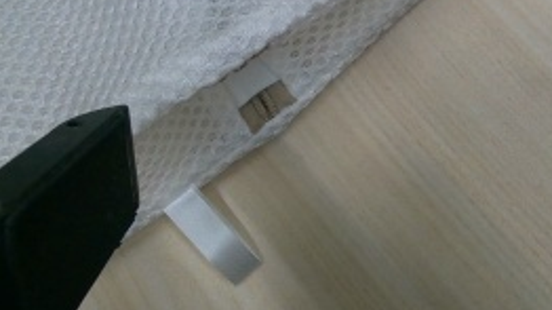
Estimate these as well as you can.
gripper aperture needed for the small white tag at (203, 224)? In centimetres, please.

1.1 cm

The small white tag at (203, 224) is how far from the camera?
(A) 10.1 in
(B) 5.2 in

B

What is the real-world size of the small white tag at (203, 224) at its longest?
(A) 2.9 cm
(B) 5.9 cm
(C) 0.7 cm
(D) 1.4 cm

A

